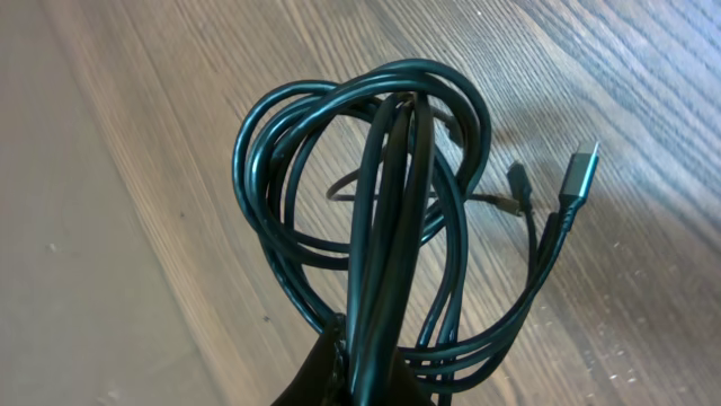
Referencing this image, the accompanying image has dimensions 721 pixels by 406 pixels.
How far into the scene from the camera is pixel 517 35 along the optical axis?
26.7 cm

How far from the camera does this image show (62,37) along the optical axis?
0.589 metres

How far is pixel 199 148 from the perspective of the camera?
0.457 meters

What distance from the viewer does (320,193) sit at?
1.225 ft

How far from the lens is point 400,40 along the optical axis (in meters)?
0.311

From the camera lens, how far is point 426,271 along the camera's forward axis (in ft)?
1.073

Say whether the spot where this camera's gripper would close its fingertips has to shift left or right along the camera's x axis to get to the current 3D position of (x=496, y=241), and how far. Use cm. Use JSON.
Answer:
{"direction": "right", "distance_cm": 10.9}

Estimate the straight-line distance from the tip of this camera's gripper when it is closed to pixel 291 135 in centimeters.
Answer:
6.3

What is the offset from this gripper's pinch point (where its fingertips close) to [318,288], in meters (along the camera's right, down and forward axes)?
(-0.045, 0.057, 0.296)

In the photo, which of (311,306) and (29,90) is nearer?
(311,306)

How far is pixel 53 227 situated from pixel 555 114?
577mm

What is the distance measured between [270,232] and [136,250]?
0.496 metres

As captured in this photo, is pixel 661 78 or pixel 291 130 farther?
pixel 661 78

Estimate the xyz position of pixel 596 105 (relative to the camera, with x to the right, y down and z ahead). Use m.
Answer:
(0.161, -0.067, 0.249)

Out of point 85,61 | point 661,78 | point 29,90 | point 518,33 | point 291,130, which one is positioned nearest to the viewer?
point 291,130

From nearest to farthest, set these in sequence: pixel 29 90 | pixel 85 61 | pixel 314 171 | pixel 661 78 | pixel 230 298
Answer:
pixel 661 78
pixel 314 171
pixel 230 298
pixel 29 90
pixel 85 61

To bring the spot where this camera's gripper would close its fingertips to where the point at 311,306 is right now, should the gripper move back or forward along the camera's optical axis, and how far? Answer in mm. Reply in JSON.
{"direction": "forward", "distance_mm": 39}

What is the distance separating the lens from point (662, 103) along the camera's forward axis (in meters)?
0.232

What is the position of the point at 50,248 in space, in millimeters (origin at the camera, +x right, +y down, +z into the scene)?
(-387, 56, 449)

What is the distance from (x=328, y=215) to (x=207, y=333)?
0.903 feet

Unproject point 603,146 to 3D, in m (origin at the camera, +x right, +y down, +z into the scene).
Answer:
(0.167, -0.040, 0.250)

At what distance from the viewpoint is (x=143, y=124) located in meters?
0.510

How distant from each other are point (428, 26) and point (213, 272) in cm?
38.5

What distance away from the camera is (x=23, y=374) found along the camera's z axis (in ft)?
1.243

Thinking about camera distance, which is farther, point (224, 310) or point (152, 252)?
point (152, 252)

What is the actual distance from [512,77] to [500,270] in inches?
5.90

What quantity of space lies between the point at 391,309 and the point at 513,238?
0.806 ft
